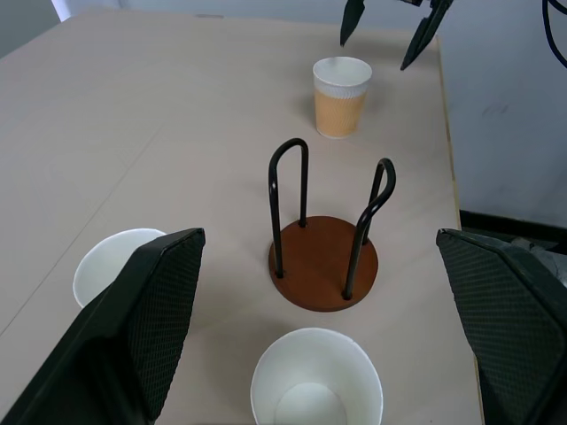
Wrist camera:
Give me the range from the camera to the holder @ (323, 262).
32.9 centimeters
So how far away from us is point (161, 110) in this picture?
51.3 centimeters
which is deeper point (156, 172) or point (465, 256)
point (156, 172)
